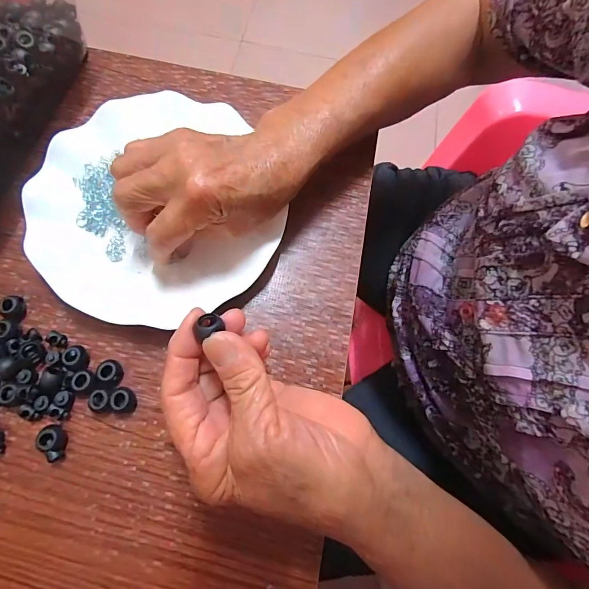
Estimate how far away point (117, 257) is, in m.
0.26
